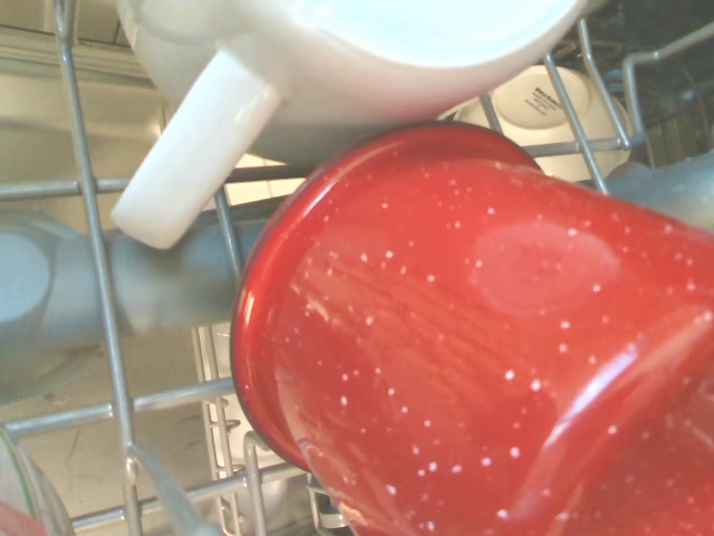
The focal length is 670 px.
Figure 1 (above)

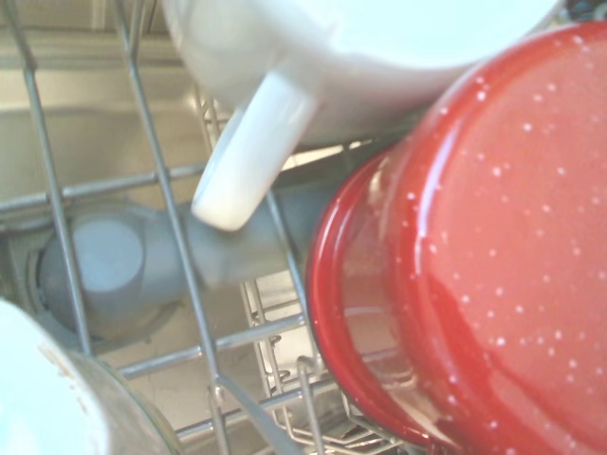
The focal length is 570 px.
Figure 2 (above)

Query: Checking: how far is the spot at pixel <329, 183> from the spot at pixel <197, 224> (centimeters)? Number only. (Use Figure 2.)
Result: 4.9
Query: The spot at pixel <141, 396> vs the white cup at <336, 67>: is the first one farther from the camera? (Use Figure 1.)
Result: yes
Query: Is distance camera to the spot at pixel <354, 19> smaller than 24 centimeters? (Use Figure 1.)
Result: yes
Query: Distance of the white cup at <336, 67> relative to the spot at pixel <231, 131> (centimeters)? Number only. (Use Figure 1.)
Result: 2.7
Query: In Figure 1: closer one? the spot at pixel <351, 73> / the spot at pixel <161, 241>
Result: spot at pixel <351, 73>
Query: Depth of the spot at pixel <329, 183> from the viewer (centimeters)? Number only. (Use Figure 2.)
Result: 20.0
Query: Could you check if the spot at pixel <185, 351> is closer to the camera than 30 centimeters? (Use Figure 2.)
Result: yes
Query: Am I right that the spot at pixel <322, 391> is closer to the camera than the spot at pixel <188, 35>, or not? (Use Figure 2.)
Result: no
